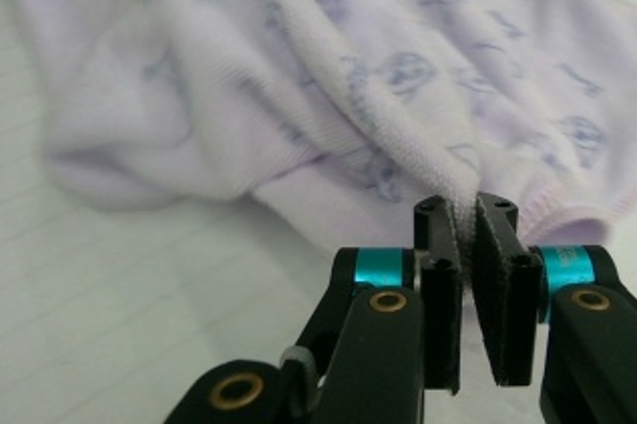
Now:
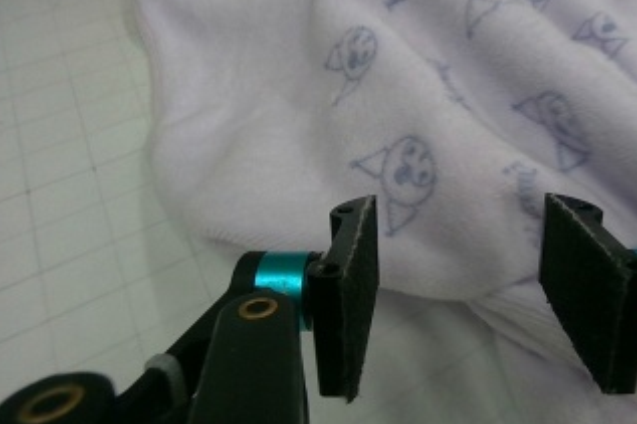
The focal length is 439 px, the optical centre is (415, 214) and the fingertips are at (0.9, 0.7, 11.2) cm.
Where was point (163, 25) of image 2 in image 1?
[38, 2]
